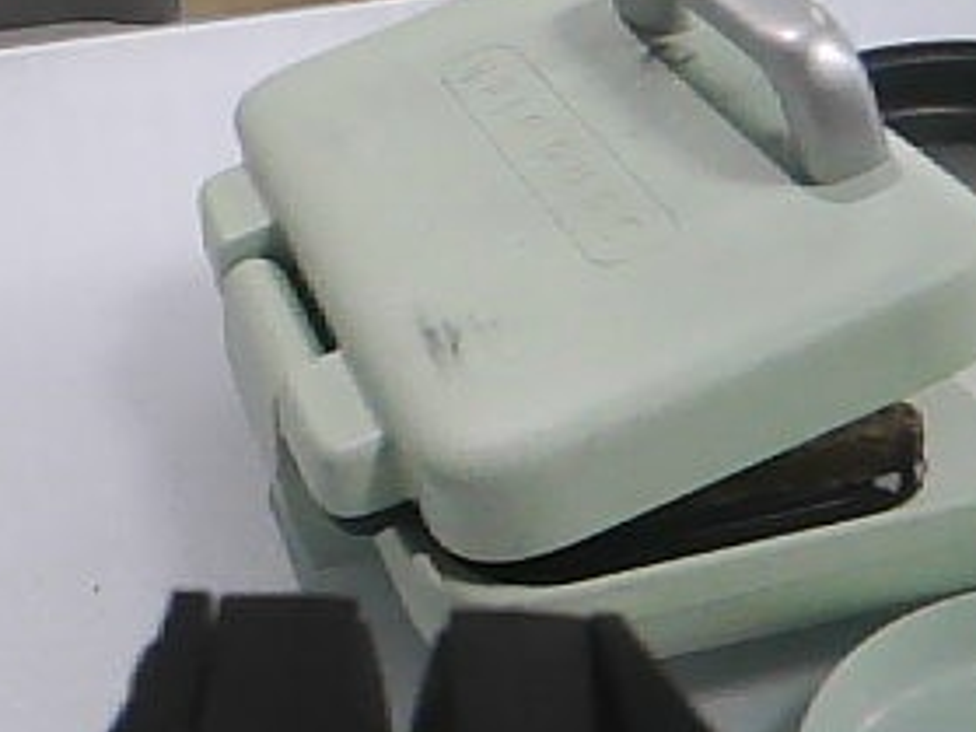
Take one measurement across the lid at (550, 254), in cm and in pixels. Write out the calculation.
Real size ≈ 17.9 cm
Edges: (273, 373), (877, 114)
Size in the image = √((877 - 273)² + (373 - 114)²) = 657 px
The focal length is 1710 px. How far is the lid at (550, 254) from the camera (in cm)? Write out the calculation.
Depth = focal length · real size / size in the image = 1710 · 17.9 / 657 = 46.6 cm
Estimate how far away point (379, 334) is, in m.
0.464
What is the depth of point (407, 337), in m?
0.457
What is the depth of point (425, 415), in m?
0.431
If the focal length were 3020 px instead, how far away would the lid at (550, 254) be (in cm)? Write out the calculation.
Depth = focal length · real size / size in the image = 3020 · 17.9 / 657 = 82.3 cm
